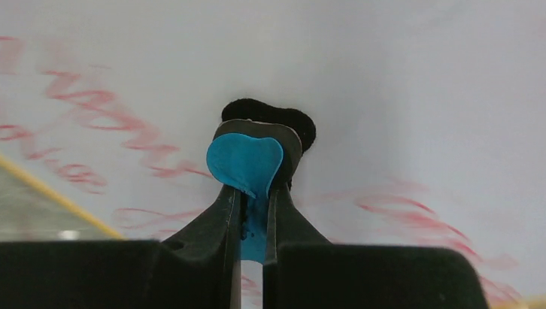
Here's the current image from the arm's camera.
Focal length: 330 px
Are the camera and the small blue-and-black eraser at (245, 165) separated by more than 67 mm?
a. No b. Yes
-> b
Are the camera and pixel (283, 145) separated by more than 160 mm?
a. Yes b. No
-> b
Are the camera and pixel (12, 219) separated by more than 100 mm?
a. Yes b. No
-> a
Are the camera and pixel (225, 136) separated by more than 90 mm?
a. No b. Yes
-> b
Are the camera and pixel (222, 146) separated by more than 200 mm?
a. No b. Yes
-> a
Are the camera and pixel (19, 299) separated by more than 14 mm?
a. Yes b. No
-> a
